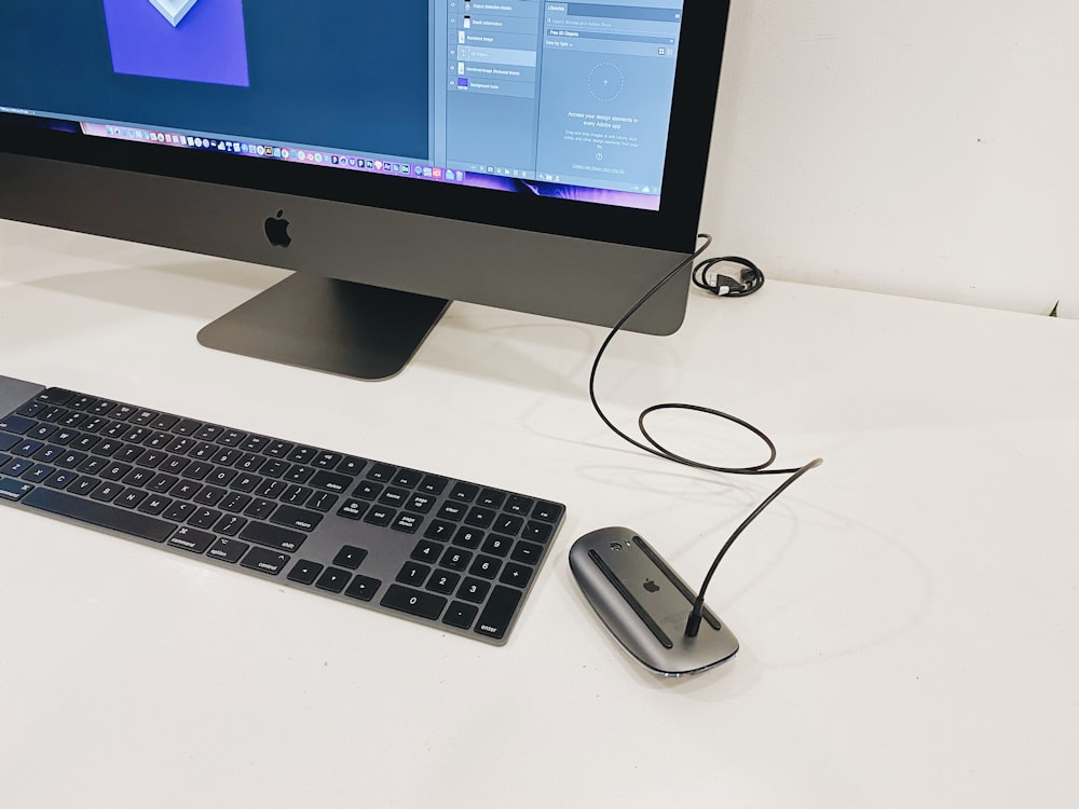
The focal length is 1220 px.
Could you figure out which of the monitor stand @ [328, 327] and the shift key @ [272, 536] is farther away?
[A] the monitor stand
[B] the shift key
[A] the monitor stand
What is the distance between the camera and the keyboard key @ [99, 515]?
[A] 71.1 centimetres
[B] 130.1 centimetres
[A] 71.1 centimetres
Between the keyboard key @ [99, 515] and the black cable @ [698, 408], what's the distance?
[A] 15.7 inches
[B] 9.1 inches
[A] 15.7 inches
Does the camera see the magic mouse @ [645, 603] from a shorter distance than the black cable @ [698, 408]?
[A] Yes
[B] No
[A] Yes
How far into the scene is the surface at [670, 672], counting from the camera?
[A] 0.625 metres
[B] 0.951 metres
[A] 0.625 metres
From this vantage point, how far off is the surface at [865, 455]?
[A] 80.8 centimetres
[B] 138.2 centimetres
[A] 80.8 centimetres
